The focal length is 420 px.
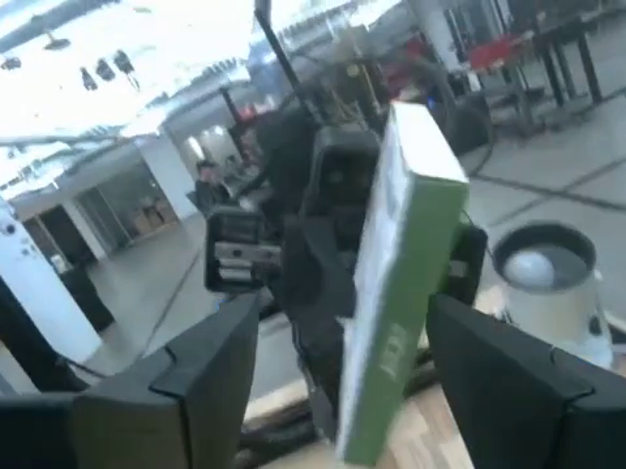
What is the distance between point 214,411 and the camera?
0.073 metres

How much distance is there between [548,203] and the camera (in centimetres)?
314.3

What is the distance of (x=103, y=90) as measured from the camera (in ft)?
13.315

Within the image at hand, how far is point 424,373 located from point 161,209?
4411 millimetres

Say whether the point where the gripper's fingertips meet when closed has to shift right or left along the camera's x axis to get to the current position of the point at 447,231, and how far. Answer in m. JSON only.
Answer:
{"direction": "right", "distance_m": 0.026}

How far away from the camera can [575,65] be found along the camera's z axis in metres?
4.053

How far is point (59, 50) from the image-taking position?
3.669 meters

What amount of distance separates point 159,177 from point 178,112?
72.3 cm

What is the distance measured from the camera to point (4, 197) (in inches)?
165.44

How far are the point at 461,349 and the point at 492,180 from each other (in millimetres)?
4194

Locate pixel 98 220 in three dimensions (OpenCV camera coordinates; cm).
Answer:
(-236.5, -15.0, 463.9)

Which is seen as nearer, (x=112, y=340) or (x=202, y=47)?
(x=202, y=47)

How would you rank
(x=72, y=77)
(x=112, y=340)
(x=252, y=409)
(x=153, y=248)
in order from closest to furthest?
(x=252, y=409) < (x=72, y=77) < (x=112, y=340) < (x=153, y=248)

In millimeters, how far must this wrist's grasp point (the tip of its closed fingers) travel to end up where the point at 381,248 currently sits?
26

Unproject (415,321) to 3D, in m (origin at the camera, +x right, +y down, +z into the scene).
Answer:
(0.029, 0.025, 0.123)

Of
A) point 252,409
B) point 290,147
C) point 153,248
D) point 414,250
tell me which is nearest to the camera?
point 414,250

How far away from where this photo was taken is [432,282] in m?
0.117

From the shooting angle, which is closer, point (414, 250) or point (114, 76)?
point (414, 250)

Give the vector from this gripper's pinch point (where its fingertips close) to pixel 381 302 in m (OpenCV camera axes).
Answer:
(0.011, 0.000, 0.013)

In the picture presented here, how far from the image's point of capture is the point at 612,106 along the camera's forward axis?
12.742 ft

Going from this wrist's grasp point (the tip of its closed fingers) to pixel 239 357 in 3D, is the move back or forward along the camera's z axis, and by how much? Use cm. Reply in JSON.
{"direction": "back", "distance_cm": 2.3}

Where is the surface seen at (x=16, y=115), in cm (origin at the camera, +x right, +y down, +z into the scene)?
(-277.2, -111.5, 390.2)

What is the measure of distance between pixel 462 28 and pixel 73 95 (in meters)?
3.733

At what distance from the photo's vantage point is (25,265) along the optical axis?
158.11 inches

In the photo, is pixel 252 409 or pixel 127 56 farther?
pixel 127 56

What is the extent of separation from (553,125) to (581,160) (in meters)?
0.820

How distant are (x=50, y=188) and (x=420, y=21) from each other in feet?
13.410
